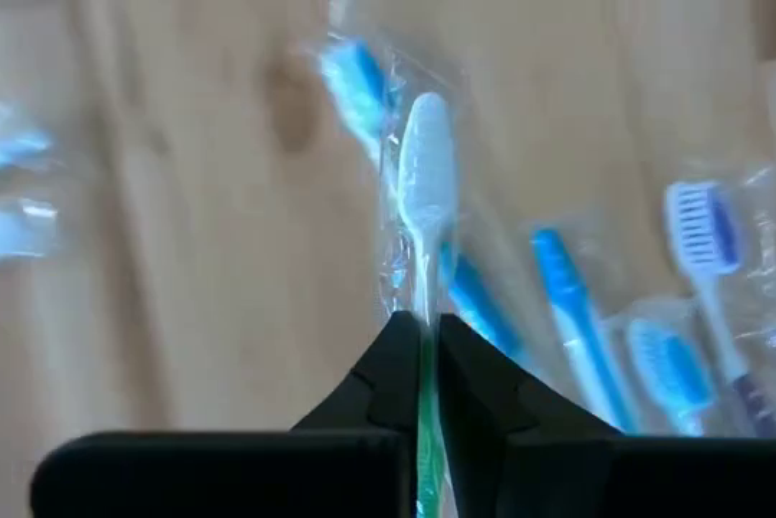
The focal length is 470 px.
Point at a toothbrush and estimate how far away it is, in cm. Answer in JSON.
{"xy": [700, 220], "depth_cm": 14.5}
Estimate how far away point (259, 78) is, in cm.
16.0
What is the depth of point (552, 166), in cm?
15.5
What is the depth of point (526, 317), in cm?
15.6
